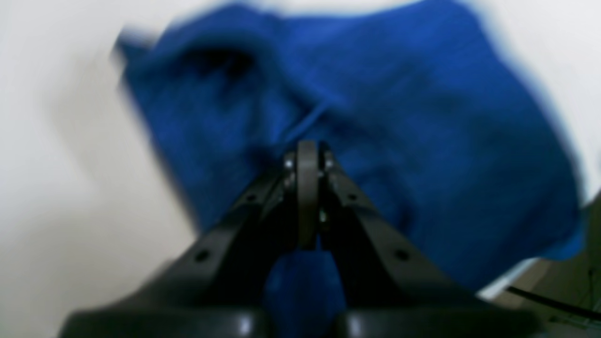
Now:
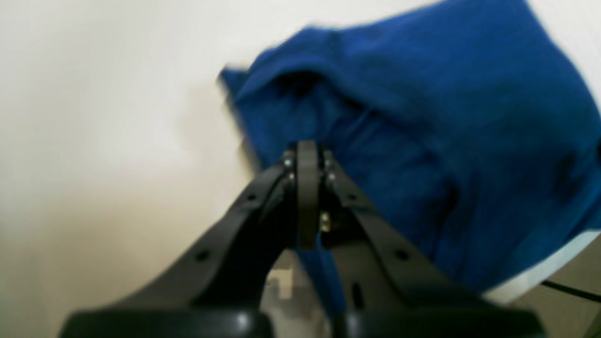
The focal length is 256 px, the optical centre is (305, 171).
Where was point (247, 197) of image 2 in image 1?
on the gripper
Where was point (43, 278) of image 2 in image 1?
out of view
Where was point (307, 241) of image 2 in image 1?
on the gripper
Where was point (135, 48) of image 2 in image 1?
out of view
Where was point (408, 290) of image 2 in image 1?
on the gripper
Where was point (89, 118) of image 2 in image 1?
out of view
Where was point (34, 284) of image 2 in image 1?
out of view
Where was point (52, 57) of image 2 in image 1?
out of view
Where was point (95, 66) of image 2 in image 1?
out of view
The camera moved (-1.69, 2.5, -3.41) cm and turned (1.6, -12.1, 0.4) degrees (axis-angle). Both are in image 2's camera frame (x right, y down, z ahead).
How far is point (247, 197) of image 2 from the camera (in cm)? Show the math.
In image 1: it moves with the camera, so can't triangulate
Estimated depth ≈ 8.6 cm
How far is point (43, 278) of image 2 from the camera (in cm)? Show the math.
In image 1: out of view, so can't triangulate
Estimated depth ≈ 16.8 cm
